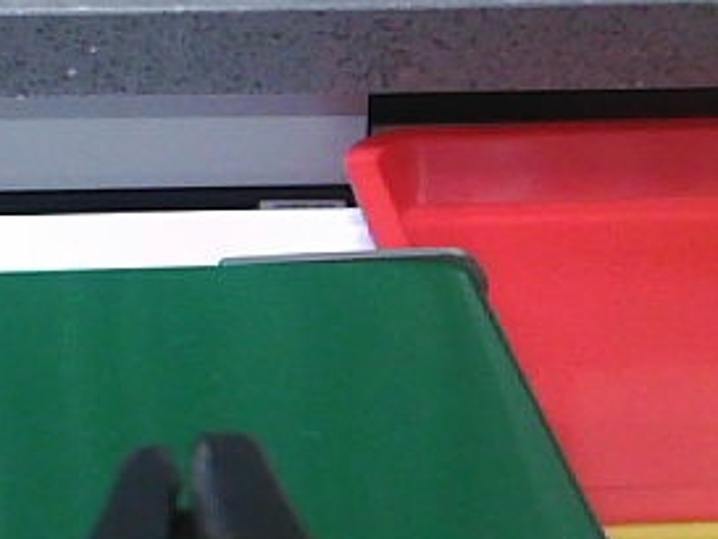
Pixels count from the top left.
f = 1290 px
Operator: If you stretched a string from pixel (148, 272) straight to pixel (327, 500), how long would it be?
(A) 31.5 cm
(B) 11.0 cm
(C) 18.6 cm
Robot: B
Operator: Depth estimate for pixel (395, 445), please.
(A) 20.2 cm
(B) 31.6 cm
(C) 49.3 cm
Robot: B
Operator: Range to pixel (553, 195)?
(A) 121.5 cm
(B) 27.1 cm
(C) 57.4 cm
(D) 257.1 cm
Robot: C
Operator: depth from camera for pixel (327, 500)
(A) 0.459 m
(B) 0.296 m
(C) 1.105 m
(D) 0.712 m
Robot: B
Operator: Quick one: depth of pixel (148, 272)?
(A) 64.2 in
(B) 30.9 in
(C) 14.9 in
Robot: C
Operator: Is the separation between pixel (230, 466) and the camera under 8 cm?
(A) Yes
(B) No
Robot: B
